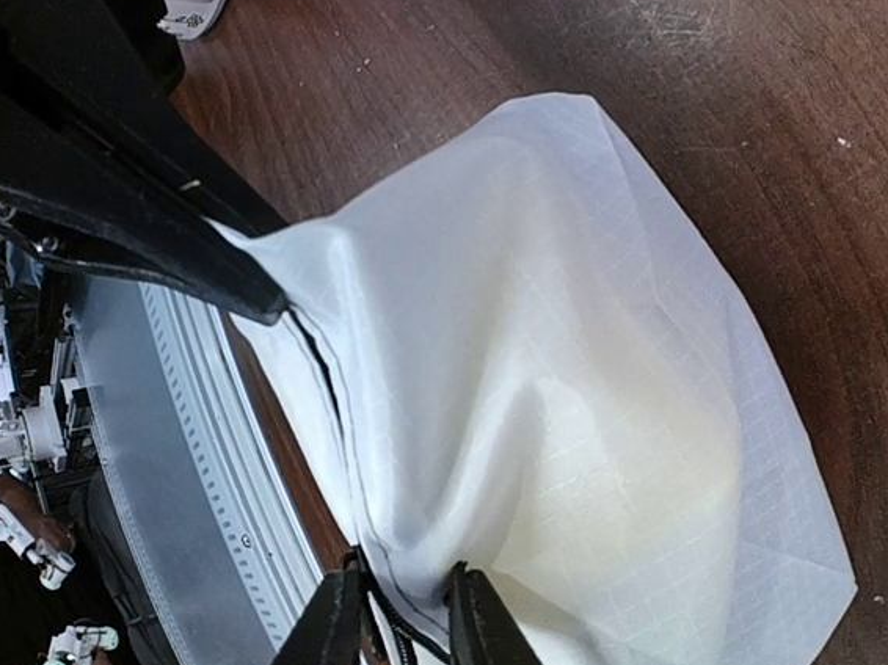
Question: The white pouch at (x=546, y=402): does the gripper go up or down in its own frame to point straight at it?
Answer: Up.

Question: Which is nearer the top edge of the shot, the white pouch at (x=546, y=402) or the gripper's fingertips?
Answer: The white pouch at (x=546, y=402).

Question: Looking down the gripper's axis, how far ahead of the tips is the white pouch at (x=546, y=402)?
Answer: ~1.3 cm.

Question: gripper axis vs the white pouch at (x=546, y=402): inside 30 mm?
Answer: No.

